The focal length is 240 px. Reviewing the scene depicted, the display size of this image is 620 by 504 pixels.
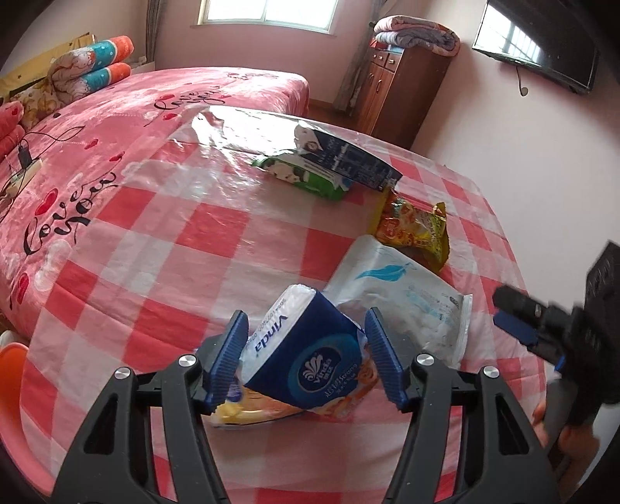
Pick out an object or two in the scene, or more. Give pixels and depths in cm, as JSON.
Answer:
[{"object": "blue tissue pack", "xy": [305, 356], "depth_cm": 9.7}]

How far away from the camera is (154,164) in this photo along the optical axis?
0.243 m

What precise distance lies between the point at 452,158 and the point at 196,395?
1.319 meters

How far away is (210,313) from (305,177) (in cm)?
16.8

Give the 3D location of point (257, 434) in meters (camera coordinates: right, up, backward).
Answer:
(-0.031, -0.115, -0.117)

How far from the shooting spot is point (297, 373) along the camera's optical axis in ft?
0.311

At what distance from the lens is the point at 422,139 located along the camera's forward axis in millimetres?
1278

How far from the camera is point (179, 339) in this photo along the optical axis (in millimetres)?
143

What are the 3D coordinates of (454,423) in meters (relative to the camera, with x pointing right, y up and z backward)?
(0.127, -0.146, -0.135)

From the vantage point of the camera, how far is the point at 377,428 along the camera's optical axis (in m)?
0.131

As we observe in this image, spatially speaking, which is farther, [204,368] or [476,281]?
[476,281]

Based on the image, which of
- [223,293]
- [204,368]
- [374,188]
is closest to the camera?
[204,368]

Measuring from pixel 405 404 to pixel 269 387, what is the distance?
0.057 meters

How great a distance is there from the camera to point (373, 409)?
13.9cm

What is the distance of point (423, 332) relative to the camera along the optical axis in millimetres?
162

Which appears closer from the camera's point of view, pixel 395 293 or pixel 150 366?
pixel 150 366

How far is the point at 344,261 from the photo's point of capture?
7.70 inches

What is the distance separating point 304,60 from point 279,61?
256mm
